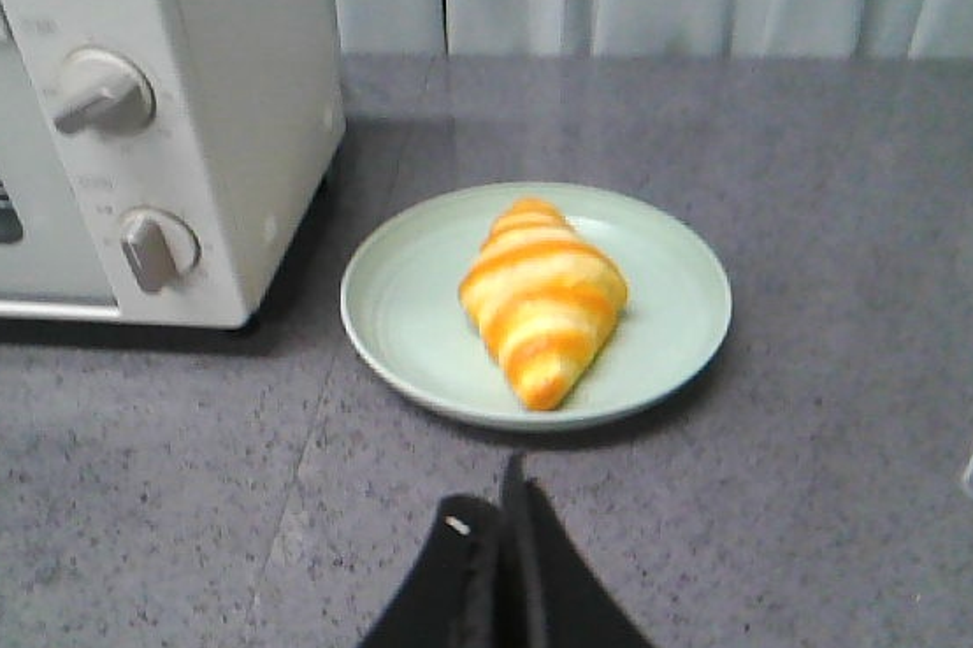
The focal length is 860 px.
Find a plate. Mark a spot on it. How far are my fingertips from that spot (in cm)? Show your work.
Where the fingertips would meet: pixel (501, 559), depth ≈ 11.7 cm
Plate: pixel (408, 325), depth ≈ 45.5 cm
Ahead = object depth − fingertip depth = 45.5 − 11.7 = 33.8 cm
Right of the fingertips ≈ -4.0 cm
Down from the fingertips ≈ -3.0 cm
Distance = √(ahead² + right² + down²) = √(33.8² + (-4.0)² + (-3.0)²) = 34.2 cm
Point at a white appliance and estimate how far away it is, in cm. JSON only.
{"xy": [136, 118], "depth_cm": 34.6}
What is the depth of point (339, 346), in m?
0.451
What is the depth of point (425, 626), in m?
0.081
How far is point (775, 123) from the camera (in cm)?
62.9
